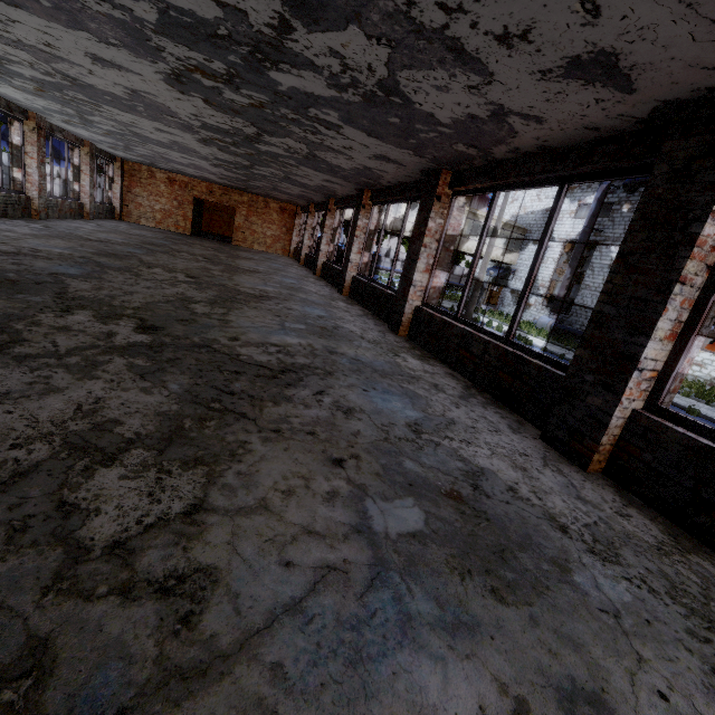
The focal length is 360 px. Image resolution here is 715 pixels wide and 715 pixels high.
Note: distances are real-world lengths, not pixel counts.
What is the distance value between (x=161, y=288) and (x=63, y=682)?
6.48 meters

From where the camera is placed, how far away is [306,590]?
5.30 ft

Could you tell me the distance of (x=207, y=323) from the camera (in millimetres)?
5172

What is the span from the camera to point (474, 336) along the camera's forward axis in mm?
5438

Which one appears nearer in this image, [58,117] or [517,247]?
[58,117]

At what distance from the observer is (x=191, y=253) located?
13.0 m

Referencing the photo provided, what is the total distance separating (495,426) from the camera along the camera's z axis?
3969 mm

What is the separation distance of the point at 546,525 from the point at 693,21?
3.26m

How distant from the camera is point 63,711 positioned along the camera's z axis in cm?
107

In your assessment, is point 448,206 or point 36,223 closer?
point 448,206

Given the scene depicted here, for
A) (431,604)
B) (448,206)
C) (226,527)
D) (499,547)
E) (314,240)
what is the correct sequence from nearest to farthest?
(431,604)
(226,527)
(499,547)
(448,206)
(314,240)

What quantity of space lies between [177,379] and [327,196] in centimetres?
1290

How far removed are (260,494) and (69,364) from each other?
227 cm

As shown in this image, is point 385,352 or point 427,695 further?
point 385,352

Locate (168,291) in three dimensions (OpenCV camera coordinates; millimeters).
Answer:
(-3460, -1214, 6531)

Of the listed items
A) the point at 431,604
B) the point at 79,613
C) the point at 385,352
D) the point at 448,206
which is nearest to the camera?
the point at 79,613

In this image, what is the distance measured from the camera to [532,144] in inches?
177

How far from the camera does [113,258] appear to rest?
27.5 feet

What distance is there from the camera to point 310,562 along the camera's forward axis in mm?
1759

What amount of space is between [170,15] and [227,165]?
10.2m

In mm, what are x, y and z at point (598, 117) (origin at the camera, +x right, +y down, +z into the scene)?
(2339, -2328, 3473)

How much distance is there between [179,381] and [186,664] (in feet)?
7.91

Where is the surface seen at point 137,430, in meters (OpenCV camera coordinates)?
(-1.50, 0.50, 2.44)
